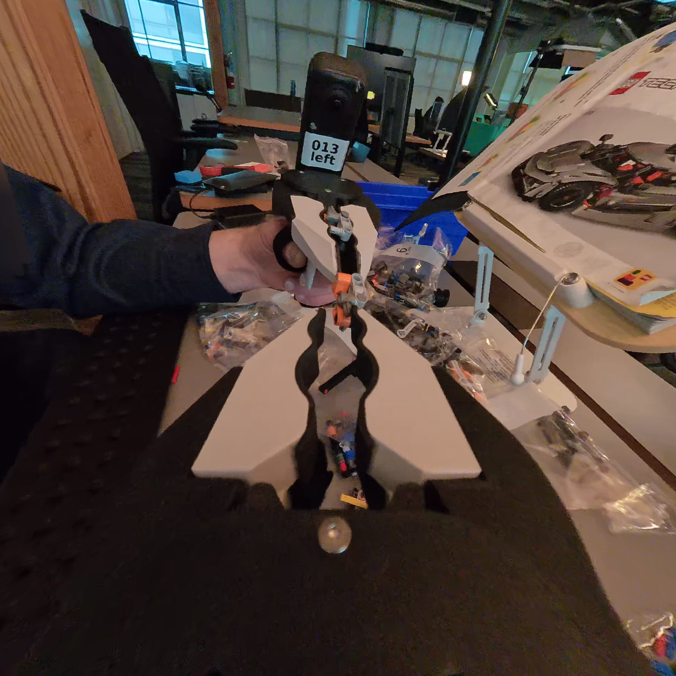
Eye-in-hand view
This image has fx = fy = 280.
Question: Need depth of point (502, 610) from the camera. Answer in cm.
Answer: 4.1 cm

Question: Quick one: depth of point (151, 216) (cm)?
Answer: 248.1 cm

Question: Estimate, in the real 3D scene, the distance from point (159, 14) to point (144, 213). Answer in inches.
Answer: 183.3 in

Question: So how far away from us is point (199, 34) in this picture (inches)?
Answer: 184.6 in

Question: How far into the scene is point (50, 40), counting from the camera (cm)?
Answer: 47.1 cm

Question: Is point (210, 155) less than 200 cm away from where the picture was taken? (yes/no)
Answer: Yes

